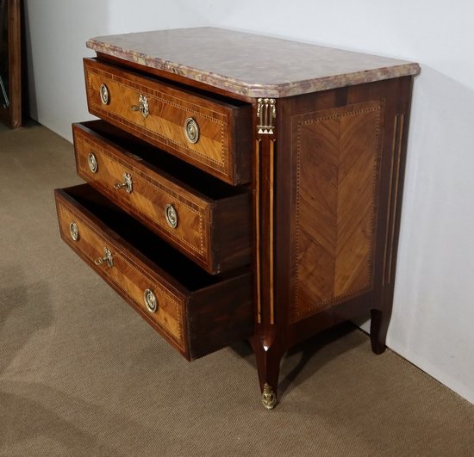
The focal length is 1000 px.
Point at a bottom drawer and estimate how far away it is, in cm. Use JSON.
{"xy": [156, 275], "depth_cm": 255.3}
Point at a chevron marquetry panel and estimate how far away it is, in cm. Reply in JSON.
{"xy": [334, 205], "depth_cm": 253.2}
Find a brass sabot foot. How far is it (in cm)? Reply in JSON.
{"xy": [268, 398], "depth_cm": 263.5}
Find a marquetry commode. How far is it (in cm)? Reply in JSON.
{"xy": [241, 188], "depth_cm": 255.4}
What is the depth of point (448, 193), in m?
2.57
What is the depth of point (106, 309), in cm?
314.1
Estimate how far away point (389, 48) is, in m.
2.61
